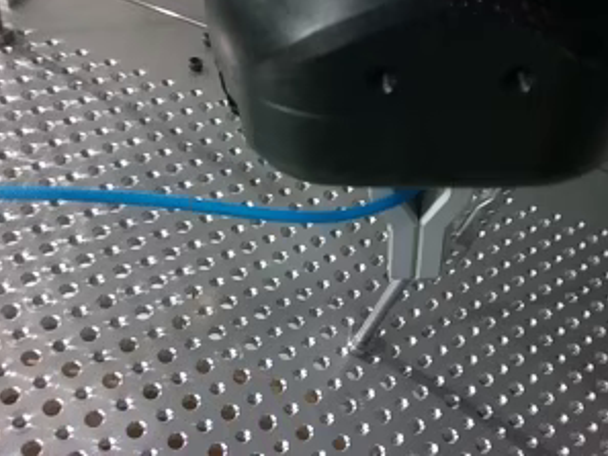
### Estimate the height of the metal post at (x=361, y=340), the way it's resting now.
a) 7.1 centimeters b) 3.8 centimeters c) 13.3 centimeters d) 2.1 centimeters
a

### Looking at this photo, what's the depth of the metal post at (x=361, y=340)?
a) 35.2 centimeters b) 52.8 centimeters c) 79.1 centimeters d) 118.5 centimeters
a

